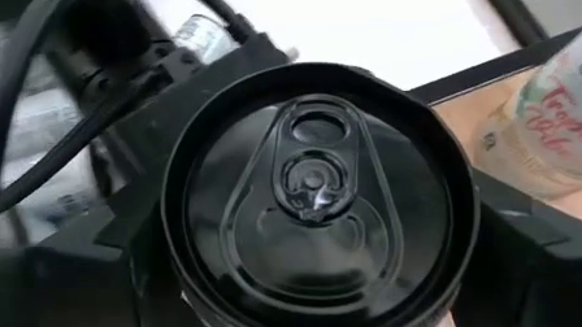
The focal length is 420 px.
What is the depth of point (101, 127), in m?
0.15
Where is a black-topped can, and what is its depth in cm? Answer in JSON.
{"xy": [321, 201], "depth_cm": 7.4}
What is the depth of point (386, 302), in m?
0.07
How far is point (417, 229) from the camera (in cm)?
7.4
